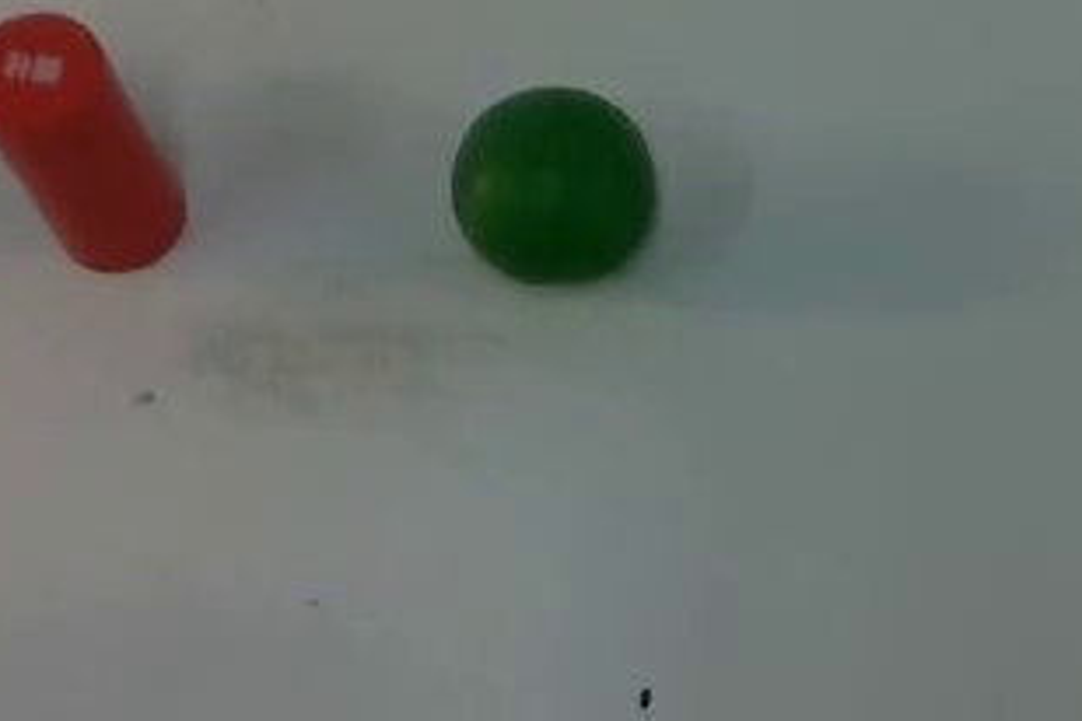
Operator: Horizontally in the image, is the green ball on the left or the right of the red cylinder?
Robot: right
Operator: Do you think the green ball is narrow enough for the gripper fingers if they open to 0.09 m?
Robot: yes
Operator: Is the red cylinder wider than 0.04 m across?
Robot: no
